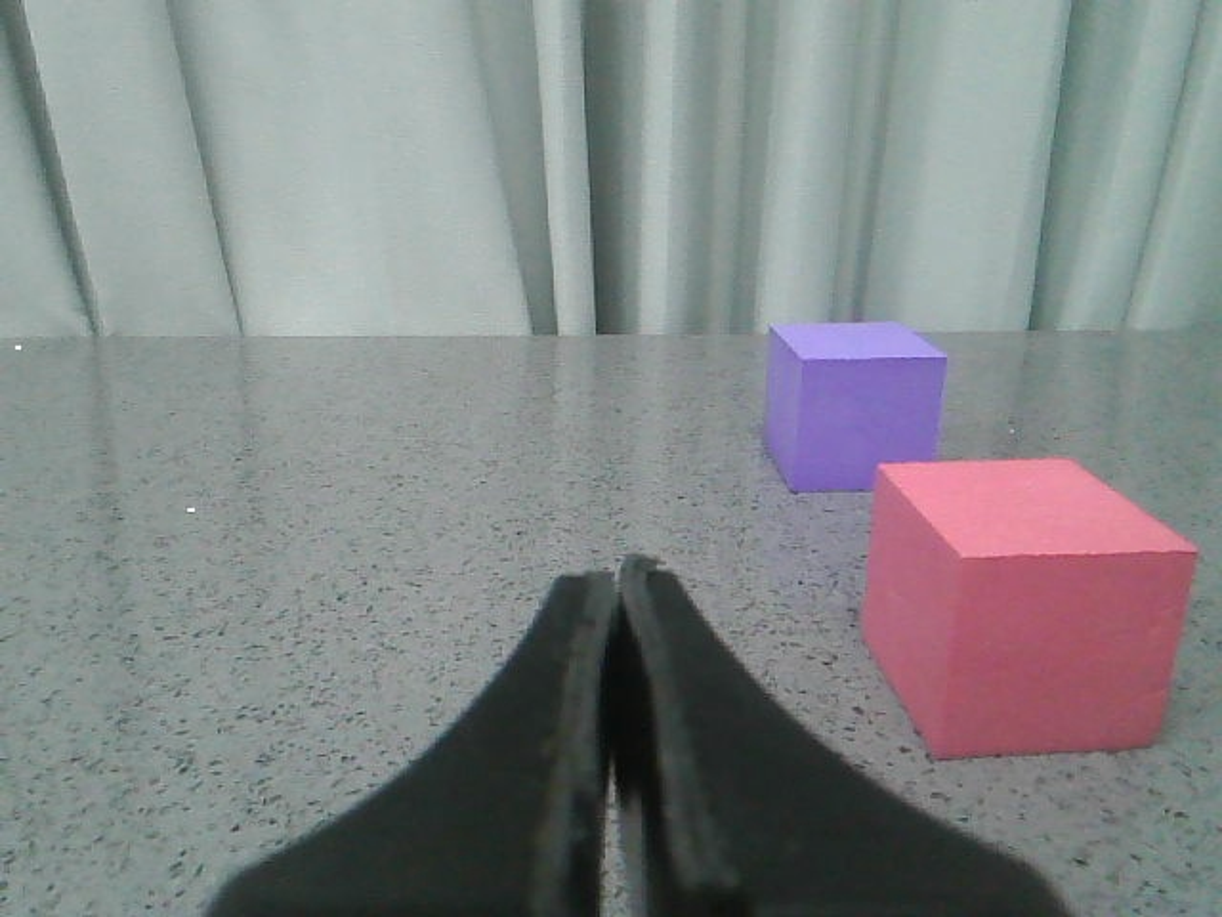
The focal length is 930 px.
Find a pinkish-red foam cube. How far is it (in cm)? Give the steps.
Location: (1028, 593)
Edge pixels: (863, 611), (1186, 603)
Span in pixels = sqrt((1186 - 863)^2 + (611 - 603)^2) = 323 px
Real span: about 8.7 cm
Depth = focal length * real span / span in pixels = 930 * 8.7 / 323 = 25.0 cm
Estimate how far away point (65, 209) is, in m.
0.620
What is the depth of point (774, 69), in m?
0.628
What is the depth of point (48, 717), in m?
0.260
